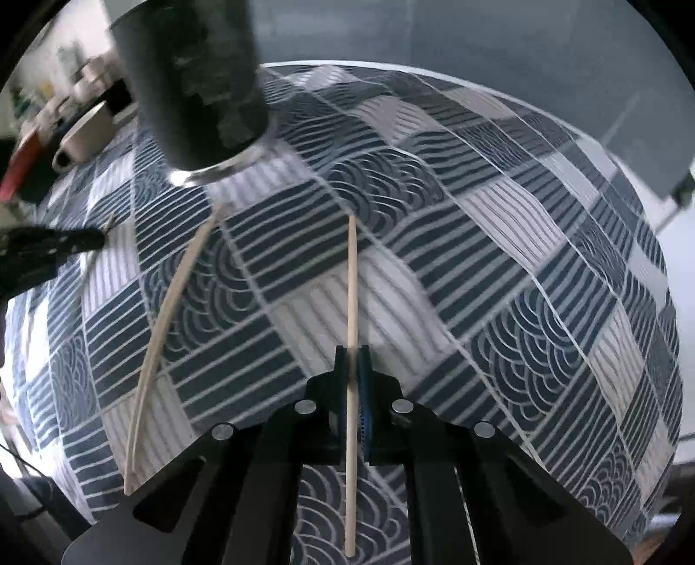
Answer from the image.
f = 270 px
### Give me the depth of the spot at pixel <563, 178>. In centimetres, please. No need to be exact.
Measured from the camera, the spot at pixel <563, 178> is 20 cm away.

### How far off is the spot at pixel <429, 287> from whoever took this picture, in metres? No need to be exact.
The range from the camera to the spot at pixel <429, 287> is 0.14 m.

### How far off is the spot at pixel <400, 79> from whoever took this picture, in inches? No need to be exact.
The camera is separated from the spot at pixel <400, 79> by 10 in.

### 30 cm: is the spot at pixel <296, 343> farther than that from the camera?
nope

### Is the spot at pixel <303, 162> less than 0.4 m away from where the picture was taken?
yep

